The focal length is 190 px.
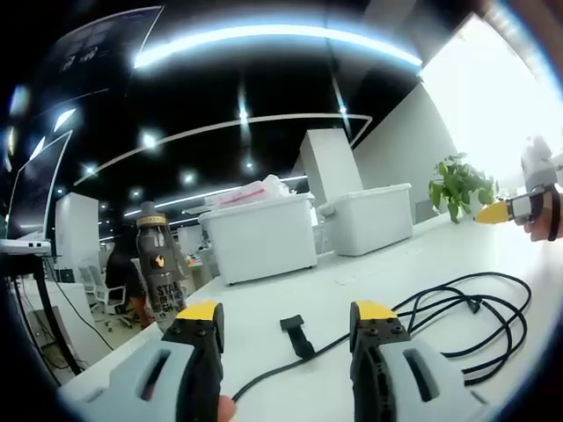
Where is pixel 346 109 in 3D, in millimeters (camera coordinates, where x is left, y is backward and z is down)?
(-1075, -2912, -1934)

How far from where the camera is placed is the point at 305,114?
274.6 centimetres

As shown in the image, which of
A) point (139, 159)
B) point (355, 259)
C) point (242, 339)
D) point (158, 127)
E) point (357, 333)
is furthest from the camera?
point (139, 159)

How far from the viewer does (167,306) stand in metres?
0.241

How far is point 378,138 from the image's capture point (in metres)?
3.289

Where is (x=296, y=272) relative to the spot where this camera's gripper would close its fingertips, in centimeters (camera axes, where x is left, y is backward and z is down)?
(-3.6, -55.2, 16.8)

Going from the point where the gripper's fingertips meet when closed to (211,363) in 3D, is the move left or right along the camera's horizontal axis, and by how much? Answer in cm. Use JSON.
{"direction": "left", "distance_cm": 2.7}

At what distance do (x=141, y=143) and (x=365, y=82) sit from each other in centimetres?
400.1

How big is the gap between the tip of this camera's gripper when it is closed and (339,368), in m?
0.112

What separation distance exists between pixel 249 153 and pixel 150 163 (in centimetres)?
227.3

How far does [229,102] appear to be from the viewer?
7.731 feet

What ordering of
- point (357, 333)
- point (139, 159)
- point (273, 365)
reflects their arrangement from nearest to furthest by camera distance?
1. point (357, 333)
2. point (273, 365)
3. point (139, 159)

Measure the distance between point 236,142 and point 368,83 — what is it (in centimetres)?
271.8

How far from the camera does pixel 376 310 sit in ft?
0.291

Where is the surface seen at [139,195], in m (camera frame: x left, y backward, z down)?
(4.054, -3.852, -0.509)

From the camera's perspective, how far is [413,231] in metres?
0.839

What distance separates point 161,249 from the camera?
26.8 centimetres

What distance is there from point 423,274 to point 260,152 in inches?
163.96

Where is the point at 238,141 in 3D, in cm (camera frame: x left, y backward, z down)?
(98.4, -343.2, -146.7)

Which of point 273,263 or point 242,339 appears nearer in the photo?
point 242,339

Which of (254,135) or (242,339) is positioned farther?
(254,135)

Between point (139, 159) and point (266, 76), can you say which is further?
point (139, 159)

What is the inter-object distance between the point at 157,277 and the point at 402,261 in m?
0.558

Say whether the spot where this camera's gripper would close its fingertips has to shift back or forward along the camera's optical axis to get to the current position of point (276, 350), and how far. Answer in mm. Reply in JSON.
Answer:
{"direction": "forward", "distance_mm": 62}

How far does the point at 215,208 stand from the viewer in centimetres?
73.0

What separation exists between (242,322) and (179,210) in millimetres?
5981

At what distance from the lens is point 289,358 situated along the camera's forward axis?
0.164 meters
